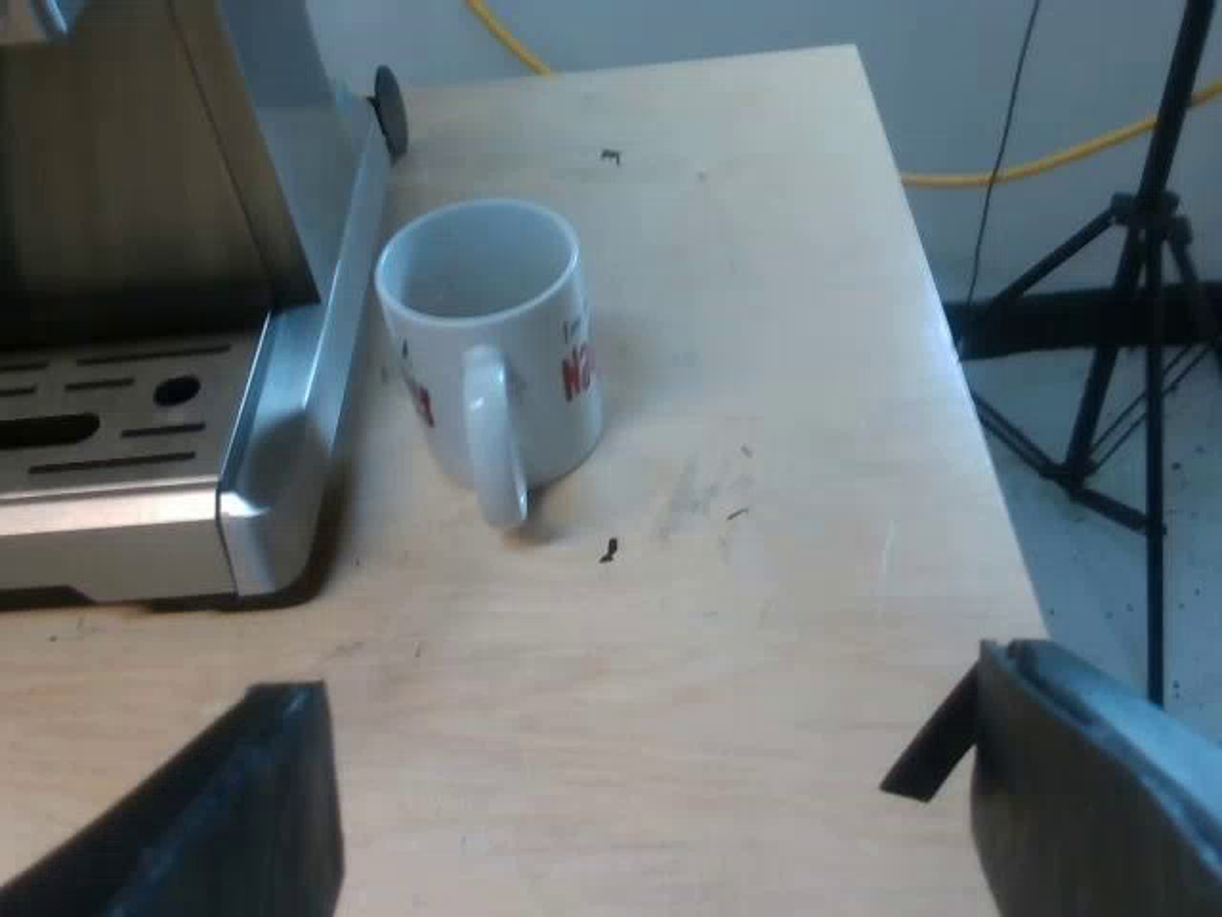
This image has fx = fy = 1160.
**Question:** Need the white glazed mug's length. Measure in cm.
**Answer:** 13.4 centimeters

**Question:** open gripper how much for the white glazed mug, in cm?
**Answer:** 7.6 centimeters

